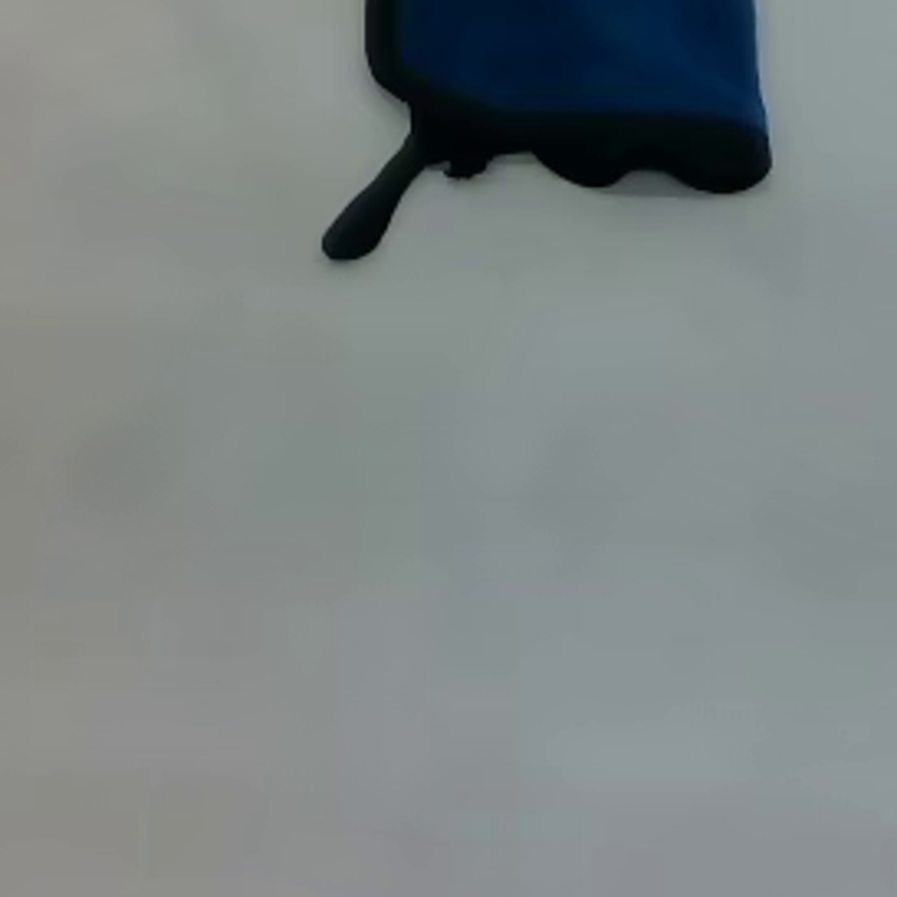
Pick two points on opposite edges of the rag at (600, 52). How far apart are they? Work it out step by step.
Physical span ≈ 11.2 cm
Edges: (365, 45), (756, 58)
Apparent span = √((756 - 365)² + (58 - 45)²) = 391 px
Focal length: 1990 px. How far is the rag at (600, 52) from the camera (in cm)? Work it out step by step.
Depth = focal length · physical span / apparent span = 1990 · 11.2 / 391 = 57.0 cm
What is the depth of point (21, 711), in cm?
48.8
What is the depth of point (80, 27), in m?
0.574
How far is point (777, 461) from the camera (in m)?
0.523
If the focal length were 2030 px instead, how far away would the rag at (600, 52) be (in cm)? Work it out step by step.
Depth = focal length · physical span / apparent span = 2030 · 11.2 / 391 = 58.1 cm
